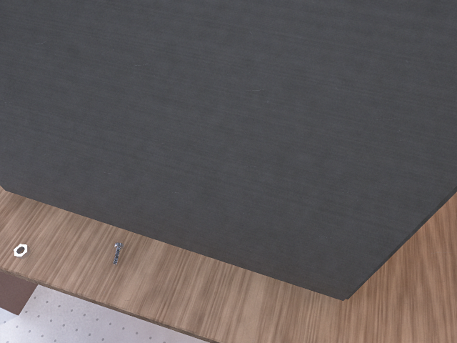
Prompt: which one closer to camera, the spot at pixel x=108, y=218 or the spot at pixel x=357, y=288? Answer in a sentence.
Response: Of the spot at pixel x=108, y=218 and the spot at pixel x=357, y=288, the one in front from the camera's view is the spot at pixel x=357, y=288.

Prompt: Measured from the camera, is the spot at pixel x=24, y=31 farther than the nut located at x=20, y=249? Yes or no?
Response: no

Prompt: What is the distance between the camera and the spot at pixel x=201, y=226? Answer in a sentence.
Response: The depth of the spot at pixel x=201, y=226 is 14.6in.

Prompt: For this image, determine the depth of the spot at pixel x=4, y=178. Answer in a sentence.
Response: Looking through the camera, the spot at pixel x=4, y=178 is about 18.2in away.

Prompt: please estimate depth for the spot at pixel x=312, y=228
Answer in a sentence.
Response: The estimated depth of the spot at pixel x=312, y=228 from the camera is 11.7in.

